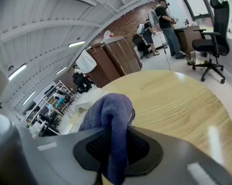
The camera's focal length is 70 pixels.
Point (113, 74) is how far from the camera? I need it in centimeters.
Approximately 90.6 cm
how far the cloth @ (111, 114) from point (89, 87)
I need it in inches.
Approximately 116.1 in
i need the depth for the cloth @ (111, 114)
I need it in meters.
Approximately 0.098 m
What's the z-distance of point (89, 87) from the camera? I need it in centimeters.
Approximately 281.2 cm
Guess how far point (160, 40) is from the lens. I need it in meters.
Approximately 2.129 m
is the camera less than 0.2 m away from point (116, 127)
Yes
